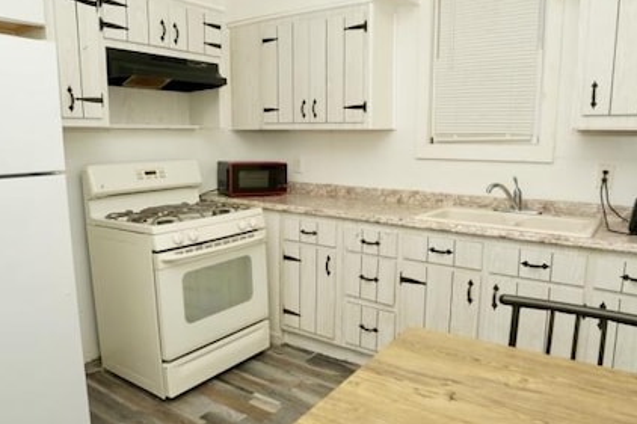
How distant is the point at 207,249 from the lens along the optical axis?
8.47ft

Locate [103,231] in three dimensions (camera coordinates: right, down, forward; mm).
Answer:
(-1193, 109, 2666)

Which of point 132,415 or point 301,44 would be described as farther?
point 301,44

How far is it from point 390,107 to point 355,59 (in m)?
0.41

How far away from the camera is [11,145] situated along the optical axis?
5.72ft

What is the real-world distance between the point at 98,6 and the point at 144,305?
1611mm

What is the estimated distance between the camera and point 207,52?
3228 millimetres

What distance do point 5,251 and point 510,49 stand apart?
2.68 meters

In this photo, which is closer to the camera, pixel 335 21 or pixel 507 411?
pixel 507 411

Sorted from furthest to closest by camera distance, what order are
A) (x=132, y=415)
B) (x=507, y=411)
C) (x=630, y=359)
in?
(x=132, y=415), (x=630, y=359), (x=507, y=411)

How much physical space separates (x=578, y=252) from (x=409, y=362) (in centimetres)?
128

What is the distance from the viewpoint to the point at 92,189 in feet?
8.88

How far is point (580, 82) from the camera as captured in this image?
2.21 meters

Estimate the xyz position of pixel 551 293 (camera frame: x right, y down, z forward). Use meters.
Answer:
(1.07, 0.37, 2.16)

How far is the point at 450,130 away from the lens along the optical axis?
2.98m

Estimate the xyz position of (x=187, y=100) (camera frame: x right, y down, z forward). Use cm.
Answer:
(-96, -82, 353)

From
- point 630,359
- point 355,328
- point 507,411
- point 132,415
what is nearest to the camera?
point 507,411

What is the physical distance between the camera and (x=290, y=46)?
3148 millimetres

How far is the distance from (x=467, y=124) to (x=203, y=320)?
1943 millimetres

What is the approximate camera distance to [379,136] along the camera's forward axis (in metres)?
3.25

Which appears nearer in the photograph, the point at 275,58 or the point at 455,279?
the point at 455,279

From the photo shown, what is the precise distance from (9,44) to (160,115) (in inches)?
62.6

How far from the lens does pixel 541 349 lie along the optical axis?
2275 mm
